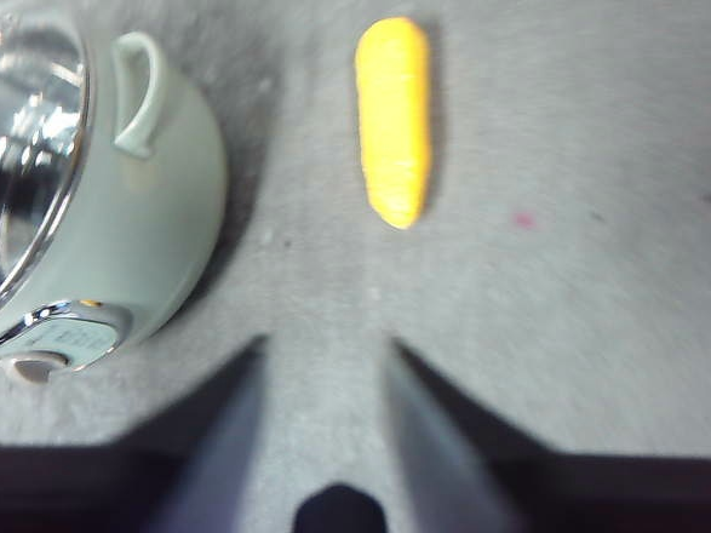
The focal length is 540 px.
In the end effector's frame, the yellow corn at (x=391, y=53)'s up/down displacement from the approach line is fifty-seven millimetres up.
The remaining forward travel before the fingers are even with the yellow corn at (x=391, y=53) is two hundred fifty-two millimetres.
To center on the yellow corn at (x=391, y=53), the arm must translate right.
